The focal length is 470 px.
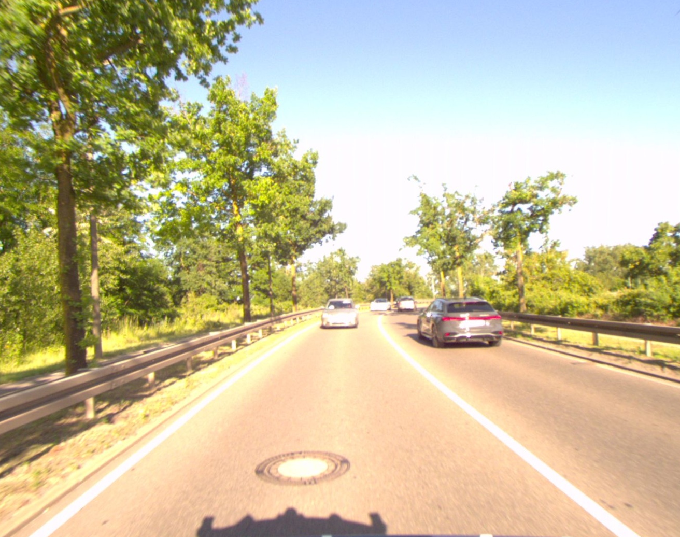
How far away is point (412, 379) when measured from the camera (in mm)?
9094

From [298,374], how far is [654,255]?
21480 mm

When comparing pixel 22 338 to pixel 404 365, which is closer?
pixel 404 365

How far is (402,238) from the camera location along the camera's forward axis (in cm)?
4284

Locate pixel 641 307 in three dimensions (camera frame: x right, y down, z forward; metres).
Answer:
(10.09, 1.33, 16.09)

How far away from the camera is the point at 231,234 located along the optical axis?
1995cm

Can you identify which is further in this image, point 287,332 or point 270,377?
point 287,332

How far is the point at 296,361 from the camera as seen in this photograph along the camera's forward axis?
1213cm

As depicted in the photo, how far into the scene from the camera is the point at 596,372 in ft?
30.1

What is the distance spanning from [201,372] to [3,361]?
237 inches

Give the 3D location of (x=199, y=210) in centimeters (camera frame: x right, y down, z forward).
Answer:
(-519, -209, 1733)

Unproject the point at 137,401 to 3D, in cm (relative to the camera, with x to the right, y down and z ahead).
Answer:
(-329, 215, 738)

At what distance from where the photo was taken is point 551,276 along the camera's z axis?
32.5 meters

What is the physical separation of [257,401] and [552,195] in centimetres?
1443

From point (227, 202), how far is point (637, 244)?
2172 cm

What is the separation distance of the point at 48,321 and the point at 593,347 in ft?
53.3

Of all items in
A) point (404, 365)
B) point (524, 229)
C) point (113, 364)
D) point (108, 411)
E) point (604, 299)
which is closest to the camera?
point (108, 411)

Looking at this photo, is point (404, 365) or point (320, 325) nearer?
point (404, 365)

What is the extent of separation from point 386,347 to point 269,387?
258 inches

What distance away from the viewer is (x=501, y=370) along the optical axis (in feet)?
31.9

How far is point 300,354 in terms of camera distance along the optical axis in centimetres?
1351

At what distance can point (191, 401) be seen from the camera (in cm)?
749

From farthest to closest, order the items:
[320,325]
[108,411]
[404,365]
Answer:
[320,325] → [404,365] → [108,411]
